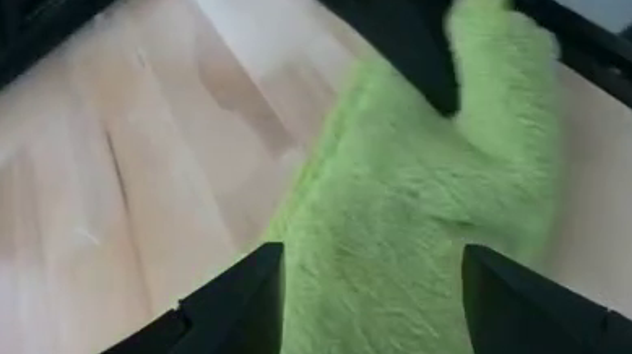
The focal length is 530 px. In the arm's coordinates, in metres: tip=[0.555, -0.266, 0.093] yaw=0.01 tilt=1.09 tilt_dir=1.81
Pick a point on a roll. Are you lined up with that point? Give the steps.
Roll: at (405, 234)
Spot straight below the gripper: (423, 330)
Offset right in the picture ~ 0.000 m
Offset up in the picture ~ 0.023 m
Picture right, in the arm's axes = (cos(yaw), sin(yaw)) = (cos(0.01), sin(0.01)) = (1.000, 0.010)
Picture up, in the arm's axes = (-sin(yaw), cos(yaw)) = (-0.010, 1.000)
Move = offset right * picture right + offset up * picture up = 0.000 * (1.000, 0.010) + 0.023 * (-0.010, 1.000) = (0.000, 0.023) m
Target = tip + move = (0.555, -0.266) + (0.000, 0.023) = (0.555, -0.243) m
Distance to move = sqrt(0.000**2 + 0.023**2) = 0.023 m
Lined up (within 0.02 m)? 0.023 >= 0.02, so no
